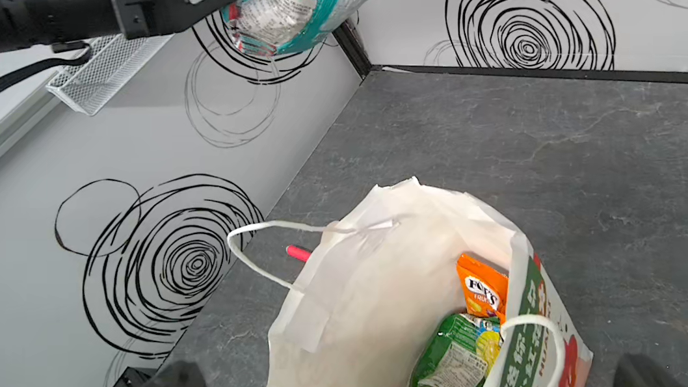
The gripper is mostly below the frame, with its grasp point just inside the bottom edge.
Q: In the left-right direction, how far is the green snack packet seen at (450, 371) from the fingers? Answer in cm. No need to be exact. Format: JSON Use signs: + is right.
A: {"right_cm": 4}
Q: Looking at this frame, should the TCP go left to align with the orange packet seen at (484, 280)? Format: JSON
A: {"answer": false}
Q: How far ahead of your fingertips is the orange packet seen at (484, 280), counting only the way the gripper faces? Answer in cm. No need to be exact. Format: JSON
A: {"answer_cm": 26}
